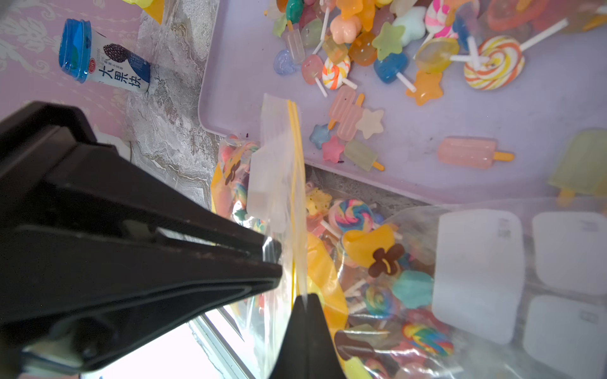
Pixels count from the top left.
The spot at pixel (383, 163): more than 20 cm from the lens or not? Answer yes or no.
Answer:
no
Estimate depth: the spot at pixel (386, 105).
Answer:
16.0 cm
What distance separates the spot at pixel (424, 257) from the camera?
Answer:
10.3 cm
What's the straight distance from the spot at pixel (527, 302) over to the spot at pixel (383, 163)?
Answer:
9.9 cm
